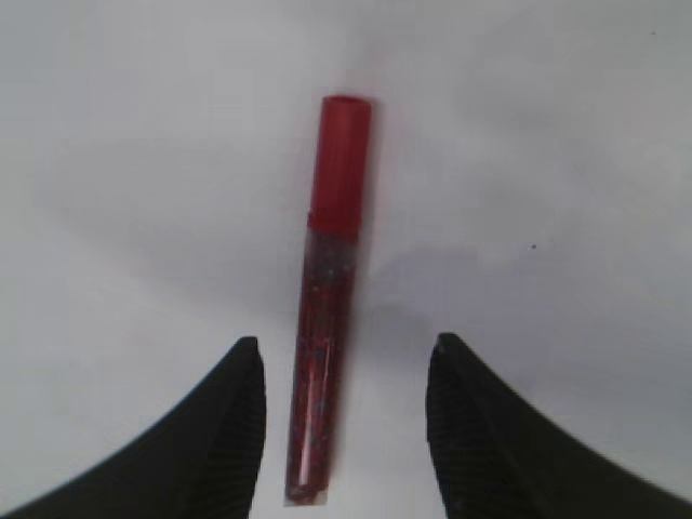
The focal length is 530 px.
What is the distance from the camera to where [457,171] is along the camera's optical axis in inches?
5.23

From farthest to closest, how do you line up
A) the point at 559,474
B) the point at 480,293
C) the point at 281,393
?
the point at 281,393, the point at 480,293, the point at 559,474

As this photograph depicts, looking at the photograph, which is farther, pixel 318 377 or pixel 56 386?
pixel 56 386

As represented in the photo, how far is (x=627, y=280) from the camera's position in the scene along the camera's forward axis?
0.14 m

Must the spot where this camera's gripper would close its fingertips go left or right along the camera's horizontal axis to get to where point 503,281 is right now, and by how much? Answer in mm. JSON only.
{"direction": "right", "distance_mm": 43}

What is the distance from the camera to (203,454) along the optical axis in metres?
0.07

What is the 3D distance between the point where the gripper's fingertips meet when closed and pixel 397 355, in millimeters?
38

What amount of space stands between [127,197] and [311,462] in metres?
0.09

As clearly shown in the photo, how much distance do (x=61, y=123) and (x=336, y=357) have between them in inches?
3.81

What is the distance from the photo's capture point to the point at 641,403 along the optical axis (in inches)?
5.85

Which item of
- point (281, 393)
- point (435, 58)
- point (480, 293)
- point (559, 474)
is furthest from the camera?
point (281, 393)

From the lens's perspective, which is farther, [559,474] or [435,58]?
[435,58]

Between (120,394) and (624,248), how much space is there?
6.19 inches

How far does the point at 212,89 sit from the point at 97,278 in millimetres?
69

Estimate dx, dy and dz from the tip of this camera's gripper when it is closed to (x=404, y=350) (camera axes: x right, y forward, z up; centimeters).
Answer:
(1.8, 3.3, -0.7)

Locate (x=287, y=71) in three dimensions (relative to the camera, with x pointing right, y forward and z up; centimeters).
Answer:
(-1.5, 13.0, 4.1)

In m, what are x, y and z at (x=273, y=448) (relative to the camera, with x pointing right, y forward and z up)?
(-0.025, 0.175, -0.069)

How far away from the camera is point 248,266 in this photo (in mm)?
151

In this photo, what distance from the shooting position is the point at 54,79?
138 millimetres

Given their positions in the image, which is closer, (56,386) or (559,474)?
(559,474)

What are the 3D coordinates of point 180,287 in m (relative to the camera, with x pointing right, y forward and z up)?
(-0.050, 0.156, -0.014)

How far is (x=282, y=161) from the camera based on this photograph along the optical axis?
0.453 feet

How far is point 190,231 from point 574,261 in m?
0.10

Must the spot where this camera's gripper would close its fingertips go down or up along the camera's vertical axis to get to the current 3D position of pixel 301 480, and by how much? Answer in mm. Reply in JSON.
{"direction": "down", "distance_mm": 47}

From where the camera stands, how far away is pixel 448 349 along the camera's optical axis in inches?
4.23

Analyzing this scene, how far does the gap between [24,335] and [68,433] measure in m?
0.04

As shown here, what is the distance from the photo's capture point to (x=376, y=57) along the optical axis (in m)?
0.13
